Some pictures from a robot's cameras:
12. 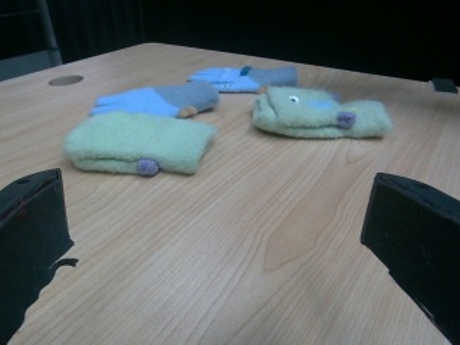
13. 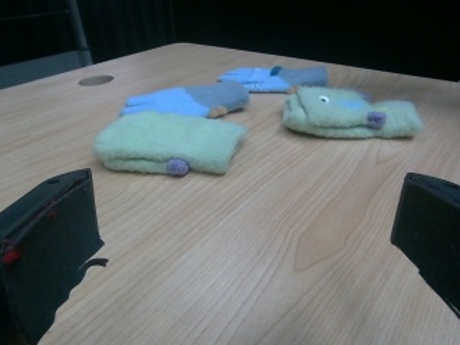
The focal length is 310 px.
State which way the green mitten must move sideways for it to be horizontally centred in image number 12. left
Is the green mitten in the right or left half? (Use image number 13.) right
